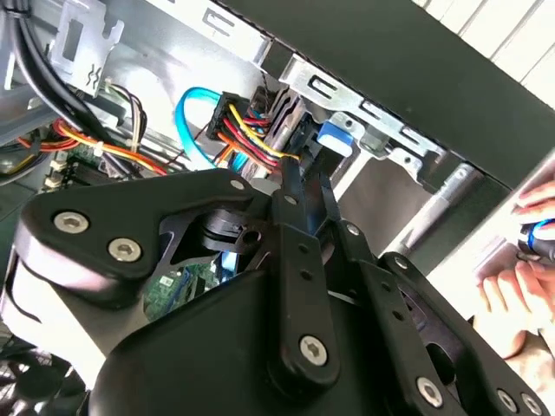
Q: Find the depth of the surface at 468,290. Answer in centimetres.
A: about 42.1 cm
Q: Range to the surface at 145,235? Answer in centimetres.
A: about 7.5 cm
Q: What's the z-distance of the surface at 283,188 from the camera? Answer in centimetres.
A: about 12.7 cm
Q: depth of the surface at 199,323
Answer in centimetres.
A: about 6.7 cm
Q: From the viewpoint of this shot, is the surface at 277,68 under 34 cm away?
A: yes
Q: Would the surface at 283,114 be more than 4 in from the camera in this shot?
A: yes
